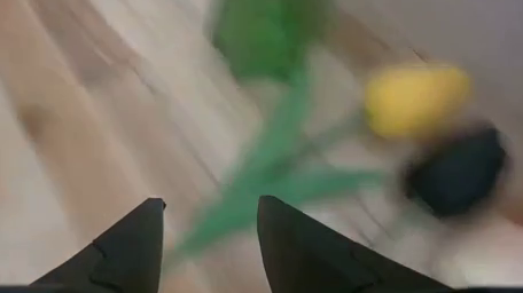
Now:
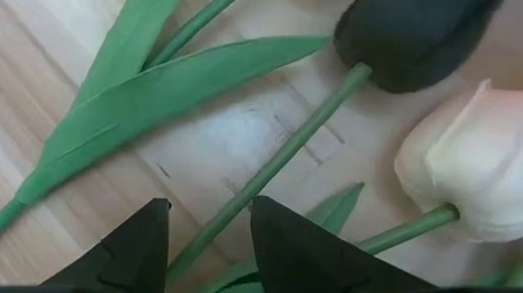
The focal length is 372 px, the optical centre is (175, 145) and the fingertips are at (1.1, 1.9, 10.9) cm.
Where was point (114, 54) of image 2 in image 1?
[245, 161]
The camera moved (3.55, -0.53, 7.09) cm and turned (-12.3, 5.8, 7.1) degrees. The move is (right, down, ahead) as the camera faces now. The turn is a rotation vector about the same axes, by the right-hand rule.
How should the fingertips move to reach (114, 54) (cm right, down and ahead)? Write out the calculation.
Same point in image 1: (245, 161)
Lens distortion: small
With the camera's turn undone = (245, 161) rotated by (12.3, -5.8, -7.1) degrees = (204, 74)
Parallax in x = 204 - 114 = 90 px
Pixels from centre = 204 - 175 = 29 px
Depth = (focal length · move right - pixels from centre · move ahead) / parallax = (372 · 3.55 - 29 · 7.09) / 90 = (1320.6 - 205.61) / 90 = 1114.99 / 90 = 12.4 cm
Right of the camera = (x - centre x) · depth / focal length = (114 - 175) · 12.4 / 372 = -2.0 cm
Down from the camera = (y - centre y) · depth / focal length = (54 - 145) · 12.4 / 372 = -3.0 cm
From the fingertips = (right, down, depth) - fingertips = (-2.0, -3.0, 12.4) - (1.1, 1.9, 10.9) = (-3.1, -4.9, 1.5) cm
Would the fingertips close on that exact spot? no
